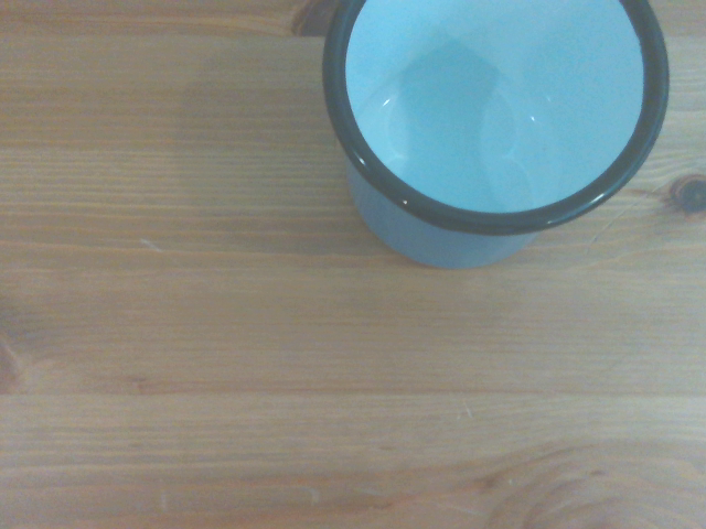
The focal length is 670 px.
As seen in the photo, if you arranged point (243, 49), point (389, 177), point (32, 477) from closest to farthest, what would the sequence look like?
point (389, 177) → point (32, 477) → point (243, 49)

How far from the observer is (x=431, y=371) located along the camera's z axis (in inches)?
9.36

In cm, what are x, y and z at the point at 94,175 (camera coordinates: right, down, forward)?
(-9.5, -3.6, 25.1)

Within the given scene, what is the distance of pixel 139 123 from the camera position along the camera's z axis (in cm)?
25.4

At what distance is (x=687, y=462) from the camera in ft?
0.761

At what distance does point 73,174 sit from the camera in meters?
0.251

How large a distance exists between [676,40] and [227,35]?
0.568ft

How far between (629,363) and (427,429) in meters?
0.075

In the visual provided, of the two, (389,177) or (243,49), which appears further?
(243,49)

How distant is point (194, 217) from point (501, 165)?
11.5 centimetres

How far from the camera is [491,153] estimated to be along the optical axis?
0.816ft

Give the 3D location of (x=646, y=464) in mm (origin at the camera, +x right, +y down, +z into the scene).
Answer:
(102, 66, 232)

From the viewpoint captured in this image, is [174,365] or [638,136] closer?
[638,136]

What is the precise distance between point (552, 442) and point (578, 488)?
17 millimetres

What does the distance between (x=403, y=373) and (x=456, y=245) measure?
5.1 cm

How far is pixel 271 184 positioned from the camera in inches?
9.84

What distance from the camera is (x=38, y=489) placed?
23.2 centimetres

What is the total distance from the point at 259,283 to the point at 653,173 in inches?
5.96

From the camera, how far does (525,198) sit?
246mm

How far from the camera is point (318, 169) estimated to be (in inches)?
9.88

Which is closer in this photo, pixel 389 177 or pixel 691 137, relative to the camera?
pixel 389 177

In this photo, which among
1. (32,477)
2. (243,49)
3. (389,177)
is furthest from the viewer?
(243,49)

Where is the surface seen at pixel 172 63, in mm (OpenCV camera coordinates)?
(-68, -81, 259)
